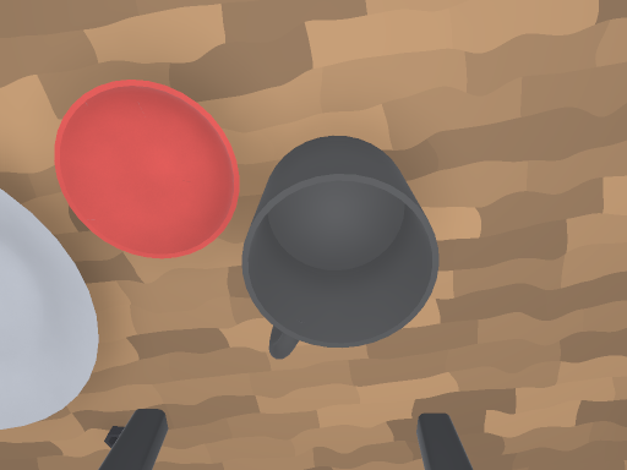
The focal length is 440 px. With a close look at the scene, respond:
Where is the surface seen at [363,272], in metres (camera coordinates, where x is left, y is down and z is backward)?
(-0.032, 0.024, -0.279)

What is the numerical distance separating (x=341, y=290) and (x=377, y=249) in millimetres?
39

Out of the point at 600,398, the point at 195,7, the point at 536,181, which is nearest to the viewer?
the point at 195,7

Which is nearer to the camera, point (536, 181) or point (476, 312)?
point (536, 181)

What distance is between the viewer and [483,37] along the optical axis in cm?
23.4

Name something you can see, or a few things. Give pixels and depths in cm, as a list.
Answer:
- nut [113, 435]: 35.1 cm
- bowl [146, 169]: 26.4 cm
- mug [338, 247]: 28.3 cm

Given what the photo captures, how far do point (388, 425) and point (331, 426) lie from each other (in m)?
0.046

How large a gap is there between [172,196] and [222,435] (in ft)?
0.688

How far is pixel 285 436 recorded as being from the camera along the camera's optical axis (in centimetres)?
35.9

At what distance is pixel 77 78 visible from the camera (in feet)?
0.810

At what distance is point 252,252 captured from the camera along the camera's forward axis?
0.216 m

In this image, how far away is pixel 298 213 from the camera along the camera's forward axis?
0.897 feet

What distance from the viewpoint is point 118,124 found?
250 mm

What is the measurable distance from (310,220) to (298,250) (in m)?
0.022

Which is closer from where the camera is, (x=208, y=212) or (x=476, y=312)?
(x=208, y=212)

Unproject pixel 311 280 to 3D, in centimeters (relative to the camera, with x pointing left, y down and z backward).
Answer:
(0.1, 2.9, -27.2)

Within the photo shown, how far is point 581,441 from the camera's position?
13.95 inches

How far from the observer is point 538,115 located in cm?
25.0
